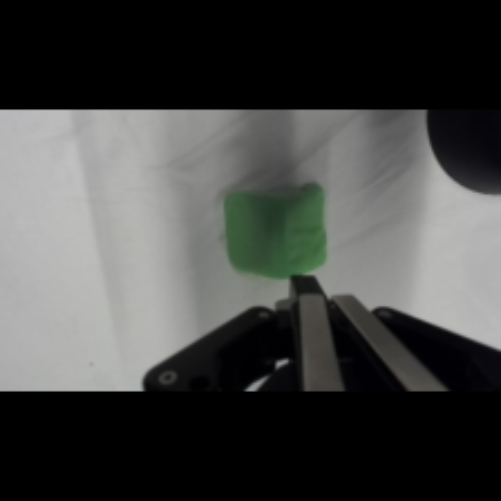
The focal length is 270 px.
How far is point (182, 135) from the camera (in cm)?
25.6
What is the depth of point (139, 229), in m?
0.278
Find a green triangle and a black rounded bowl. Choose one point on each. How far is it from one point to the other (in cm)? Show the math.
Green triangle: pixel (276, 229), depth: about 23.9 cm
Black rounded bowl: pixel (470, 146), depth: about 23.8 cm
Offset in the image plane: about 18.6 cm
Depth offset = 23.9 - 23.8 = 0.1 cm
Total distance = sqrt(offset in the image plane^2 + depth offset^2) = sqrt(18.6^2 + 0.1^2) = 18.6 cm
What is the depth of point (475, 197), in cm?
27.8
